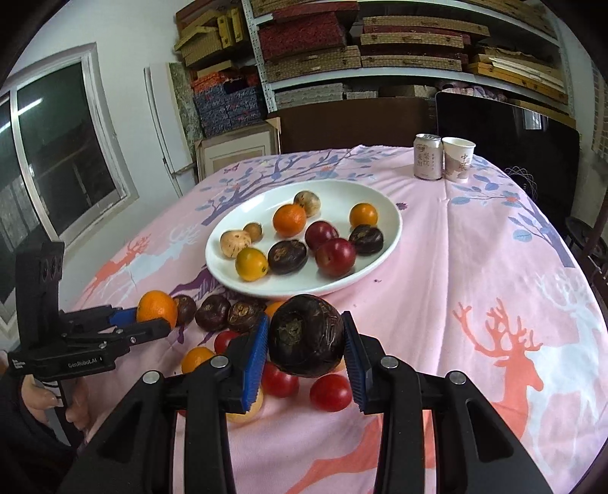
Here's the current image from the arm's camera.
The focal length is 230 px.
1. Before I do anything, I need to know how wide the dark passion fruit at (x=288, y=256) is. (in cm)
Approximately 4.5 cm
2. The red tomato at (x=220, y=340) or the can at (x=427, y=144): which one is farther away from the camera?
The can
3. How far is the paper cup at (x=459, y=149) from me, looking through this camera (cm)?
Approximately 34.2 cm
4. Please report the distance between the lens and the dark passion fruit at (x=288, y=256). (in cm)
Approximately 25.7 cm
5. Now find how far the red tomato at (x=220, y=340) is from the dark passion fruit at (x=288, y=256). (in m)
Approximately 0.116 m
